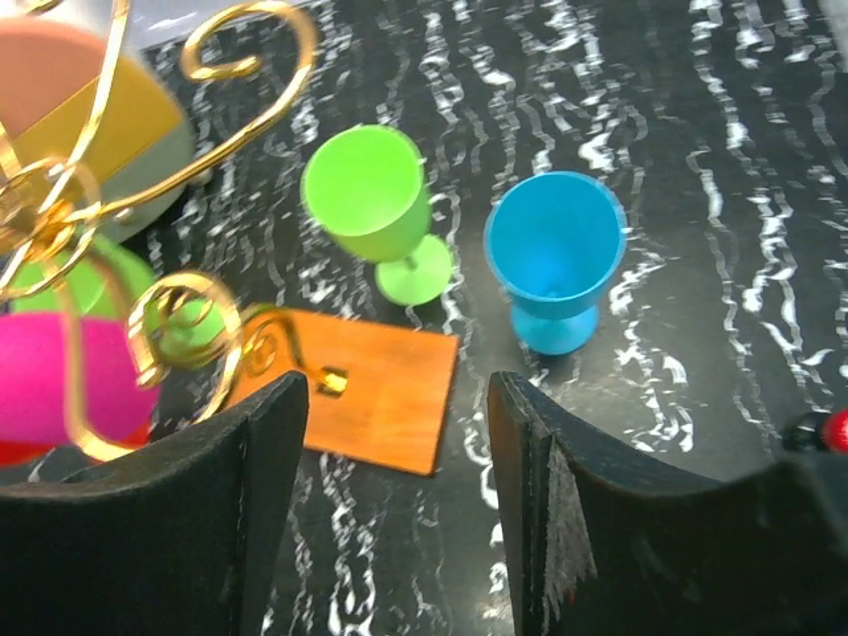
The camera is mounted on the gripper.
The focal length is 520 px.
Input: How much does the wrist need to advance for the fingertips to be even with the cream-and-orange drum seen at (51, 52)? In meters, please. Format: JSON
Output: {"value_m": 0.331}
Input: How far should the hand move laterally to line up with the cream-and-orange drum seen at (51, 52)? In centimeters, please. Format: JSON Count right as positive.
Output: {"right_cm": -27.1}
